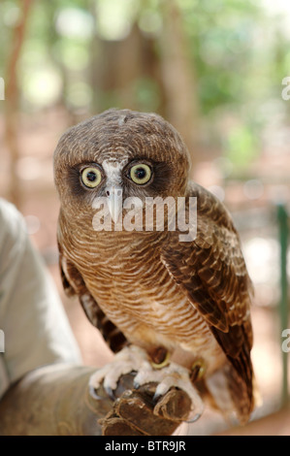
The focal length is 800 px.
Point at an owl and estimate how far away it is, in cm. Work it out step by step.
Position in the image: (150, 263)
Opposite edges: (92, 117), (241, 420)
Span in pixels = √((241 − 92)² + (420 − 117)²) = 338 px
True span ≈ 39.0 cm
Distance from the camera = focal length × true span / span in pixels = 800 × 39.0 / 338 = 92.3 cm
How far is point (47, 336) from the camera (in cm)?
130.2
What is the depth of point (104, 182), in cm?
80.1
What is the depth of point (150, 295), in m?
0.95
